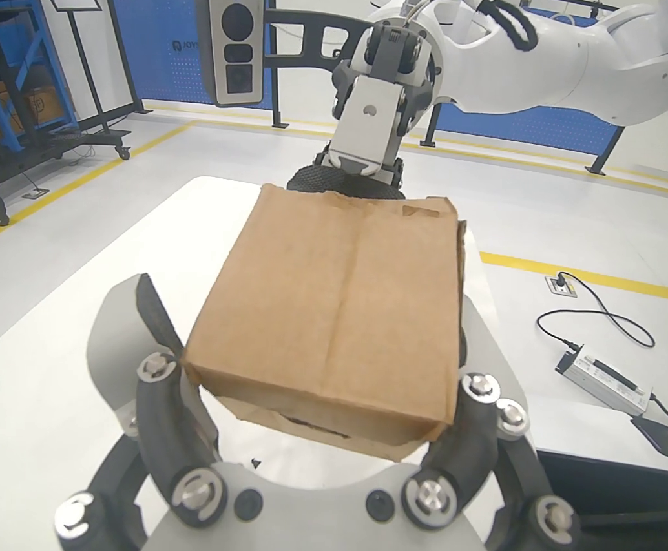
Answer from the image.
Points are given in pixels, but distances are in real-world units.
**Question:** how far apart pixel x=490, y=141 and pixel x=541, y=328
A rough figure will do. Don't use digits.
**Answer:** Eight feet

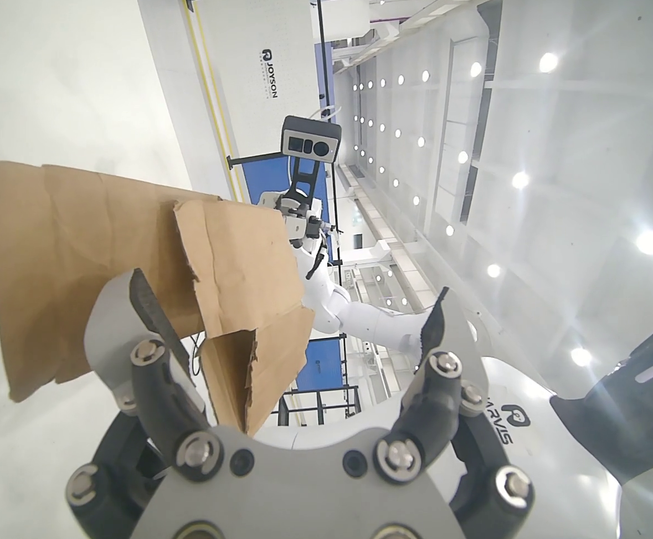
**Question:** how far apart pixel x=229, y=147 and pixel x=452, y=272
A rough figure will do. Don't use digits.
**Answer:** Sixteen feet

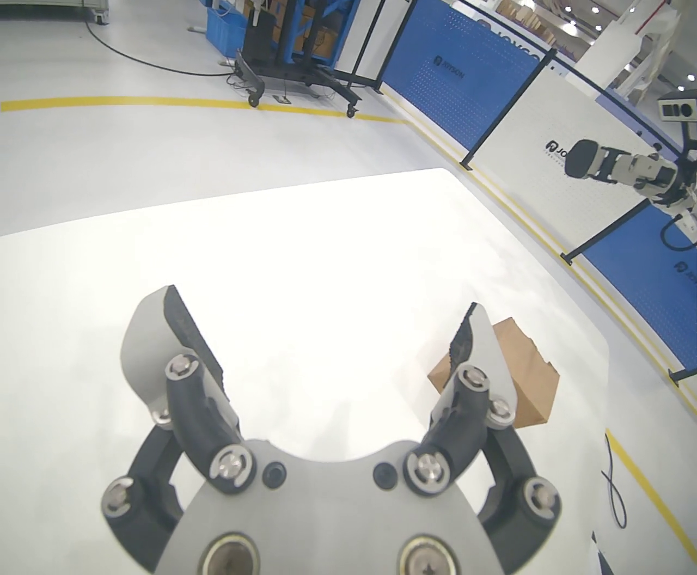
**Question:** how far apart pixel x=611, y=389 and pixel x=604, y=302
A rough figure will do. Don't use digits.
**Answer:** Four feet

